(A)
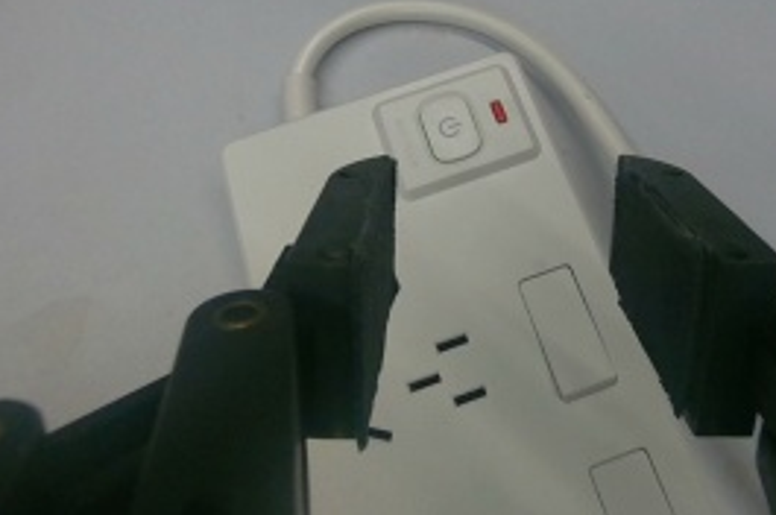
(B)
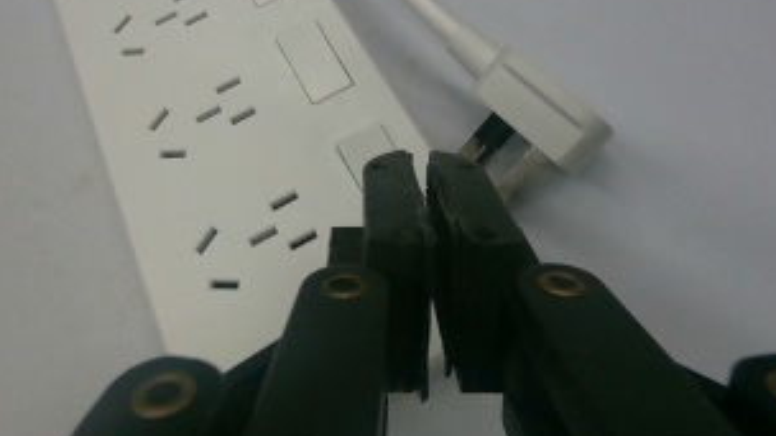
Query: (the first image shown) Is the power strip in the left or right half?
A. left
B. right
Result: B
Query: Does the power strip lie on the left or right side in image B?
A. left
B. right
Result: A
